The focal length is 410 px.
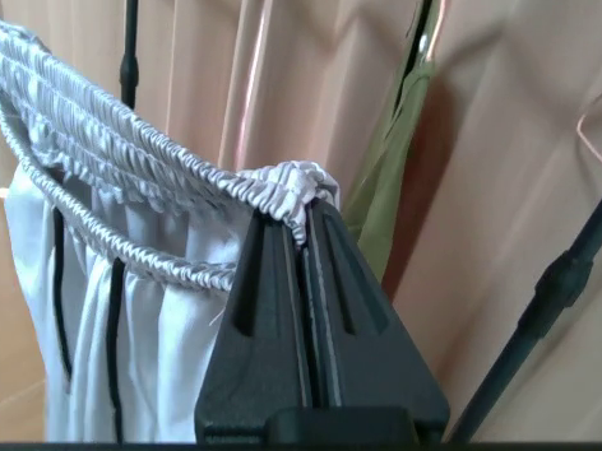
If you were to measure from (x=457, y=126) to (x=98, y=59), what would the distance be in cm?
82.7

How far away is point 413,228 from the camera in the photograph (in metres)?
0.664

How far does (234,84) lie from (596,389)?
0.751 m

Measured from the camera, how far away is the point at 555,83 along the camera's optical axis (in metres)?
0.519

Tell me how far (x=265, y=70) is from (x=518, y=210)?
0.468 meters

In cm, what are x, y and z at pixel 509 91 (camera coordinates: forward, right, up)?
(54.5, 26.3, 17.0)

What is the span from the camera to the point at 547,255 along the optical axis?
58.6 cm

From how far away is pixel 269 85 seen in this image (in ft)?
2.461

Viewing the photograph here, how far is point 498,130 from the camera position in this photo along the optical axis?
56.6 cm

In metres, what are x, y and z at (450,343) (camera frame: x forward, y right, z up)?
(0.708, 0.247, -0.196)

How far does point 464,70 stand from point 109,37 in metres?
0.766

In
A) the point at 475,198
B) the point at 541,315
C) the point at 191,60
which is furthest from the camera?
the point at 191,60

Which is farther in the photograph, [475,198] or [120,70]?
[120,70]

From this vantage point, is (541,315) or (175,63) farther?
(175,63)

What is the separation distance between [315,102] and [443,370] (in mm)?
512

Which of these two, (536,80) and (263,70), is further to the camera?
(263,70)

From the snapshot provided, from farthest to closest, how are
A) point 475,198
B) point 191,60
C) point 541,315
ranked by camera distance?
point 191,60 > point 475,198 > point 541,315

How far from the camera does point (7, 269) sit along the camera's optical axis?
1297 millimetres

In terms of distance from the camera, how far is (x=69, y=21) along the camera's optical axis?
95.6cm

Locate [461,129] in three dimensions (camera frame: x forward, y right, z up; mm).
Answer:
(587, 219, 132)

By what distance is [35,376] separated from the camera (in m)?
1.022

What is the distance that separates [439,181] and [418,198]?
39mm

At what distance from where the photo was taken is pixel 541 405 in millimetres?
673
